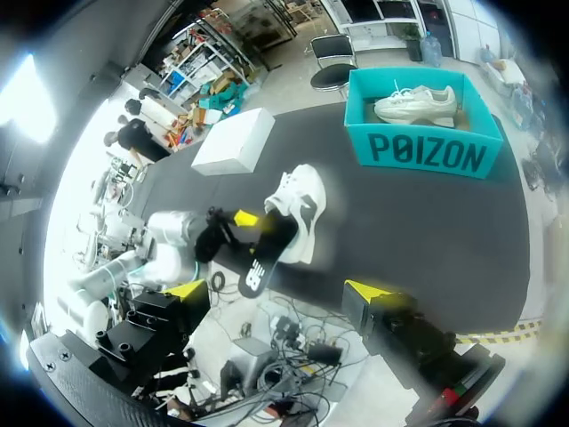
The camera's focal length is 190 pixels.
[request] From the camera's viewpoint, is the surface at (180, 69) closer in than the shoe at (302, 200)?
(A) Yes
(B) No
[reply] B
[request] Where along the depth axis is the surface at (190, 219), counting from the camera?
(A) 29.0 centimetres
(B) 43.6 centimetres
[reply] B
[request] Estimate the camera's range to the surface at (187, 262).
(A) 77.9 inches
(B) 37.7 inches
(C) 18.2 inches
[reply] C
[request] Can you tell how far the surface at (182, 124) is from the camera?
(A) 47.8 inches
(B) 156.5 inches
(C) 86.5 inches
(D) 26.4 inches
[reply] B
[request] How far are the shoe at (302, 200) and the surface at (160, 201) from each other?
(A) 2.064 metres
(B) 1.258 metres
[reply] B
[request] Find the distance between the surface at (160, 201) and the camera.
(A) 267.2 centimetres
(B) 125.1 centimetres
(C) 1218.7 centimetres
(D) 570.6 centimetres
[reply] B
